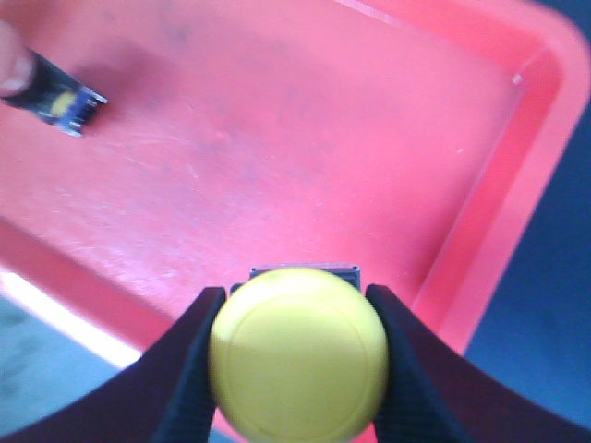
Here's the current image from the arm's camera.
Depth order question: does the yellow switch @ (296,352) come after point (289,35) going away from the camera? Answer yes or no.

No

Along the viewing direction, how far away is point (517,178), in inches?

9.0 in.

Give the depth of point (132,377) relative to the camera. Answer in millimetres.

76 mm from the camera.

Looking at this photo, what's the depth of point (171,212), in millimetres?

The depth is 270 mm.

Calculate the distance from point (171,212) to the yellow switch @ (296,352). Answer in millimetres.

Close to 198 mm.

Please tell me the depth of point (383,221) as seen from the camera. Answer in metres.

Roughly 0.259 m.

